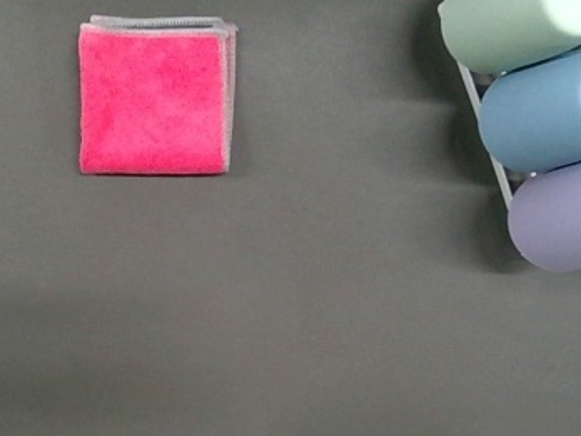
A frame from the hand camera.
<question>What depth does the camera see the spot at pixel (495, 323) at, in cm? Roughly is fine. Don't use digits.</question>
<answer>fifty-eight centimetres</answer>
<question>How far does the camera sit from the spot at pixel (329, 413), in cm? Roughly is fine. Don't use digits.</question>
<answer>fifty-eight centimetres</answer>
<question>How far away does the spot at pixel (97, 102) sit from the point where this was shot, in cm? Roughly is fine. Don't use digits.</question>
<answer>fifty centimetres</answer>
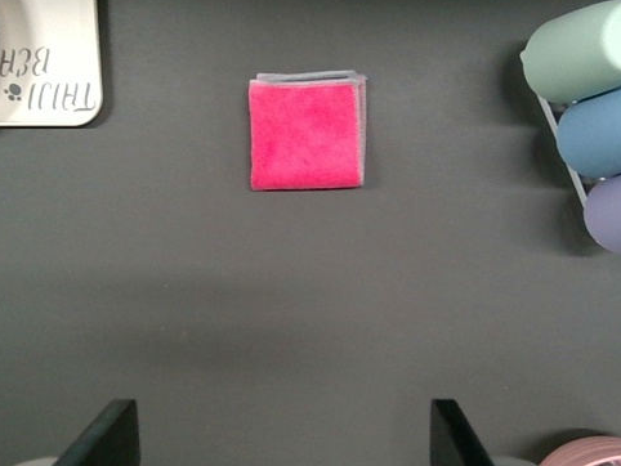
<question>What depth does the camera see the spot at pixel (588, 281) at, in cm? Roughly is fine. Don't use digits.</question>
<answer>fifty-four centimetres</answer>
<question>How far does the camera sit from the spot at pixel (273, 376), in cm? Roughly is fine. Don't use digits.</question>
<answer>fifty-nine centimetres</answer>
<question>How far away does the spot at pixel (490, 447) sit from the point where this was shot, in cm? Roughly is fine. Don't use digits.</question>
<answer>fifty-eight centimetres</answer>
